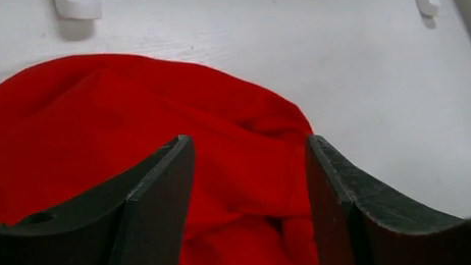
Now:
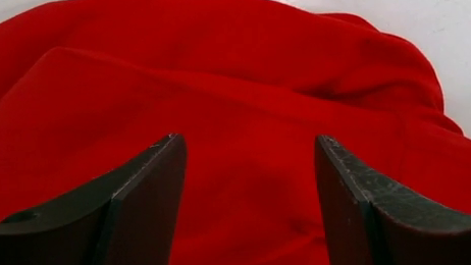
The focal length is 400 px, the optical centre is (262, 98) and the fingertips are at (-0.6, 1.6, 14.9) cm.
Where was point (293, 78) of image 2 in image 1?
[231, 116]
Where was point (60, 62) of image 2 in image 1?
[104, 79]
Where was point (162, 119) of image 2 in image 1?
[161, 128]
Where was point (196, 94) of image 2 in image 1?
[177, 114]
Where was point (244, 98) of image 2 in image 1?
[204, 121]
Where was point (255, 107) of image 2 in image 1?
[211, 128]
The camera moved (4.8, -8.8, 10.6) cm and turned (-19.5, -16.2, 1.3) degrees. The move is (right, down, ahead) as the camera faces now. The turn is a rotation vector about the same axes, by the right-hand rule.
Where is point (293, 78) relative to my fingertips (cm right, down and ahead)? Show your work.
In image 1: (231, 116)
Lens distortion: small
Corrected for the turn = (231, 116) rotated by (19.5, 16.2, -1.3) degrees = (346, -26)
Shift in y = -26 - 78 = -104 px
Pixels from centre = -26 - 98 = -124 px
Depth = (focal length * move down - pixels from centre * move ahead) / shift = (400 * (-8.8) - (-124) * 10.6) / (-104) = (-3520 - (-1314.4)) / (-104) = -2205.6 / (-104) = 21.2 cm
Right of the camera = (x - centre x) * depth / focal length = (293 - 262) * 21.2 / 400 = 1.6 cm
Down from the camera = (y - centre y) * depth / focal length = (78 - 98) * 21.2 / 400 = -1.1 cm
From the fingertips = (right, down, depth) - fingertips = (1.6, -1.1, 21.2) - (-0.6, 1.6, 14.9) = (2.2, -2.7, 6.3) cm
Between the fingers? no
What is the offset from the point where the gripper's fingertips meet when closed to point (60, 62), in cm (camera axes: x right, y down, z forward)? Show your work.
In image 1: (104, 79)
Lens distortion: small
Corrected for the turn = (104, 79) rotated by (19.5, 16.2, -1.3) degrees = (217, -57)
Shift in x = 217 - 60 = 157 px
Pixels from centre = 217 - 262 = -45 px
Depth = (focal length * move right - pixels from centre * move ahead) / shift = (400 * 4.8 - (-45) * 10.6) / 157 = (1920 - (-477)) / 157 = 2397 / 157 = 15.3 cm
Right of the camera = (x - centre x) * depth / focal length = (60 - 262) * 15.3 / 400 = -7.7 cm
Down from the camera = (y - centre y) * depth / focal length = (62 - 98) * 15.3 / 400 = -1.4 cm
From the fingertips = (right, down, depth) - fingertips = (-7.7, -1.4, 15.3) - (-0.6, 1.6, 14.9) = (-7.1, -3.0, 0.4) cm
Between the fingers? no
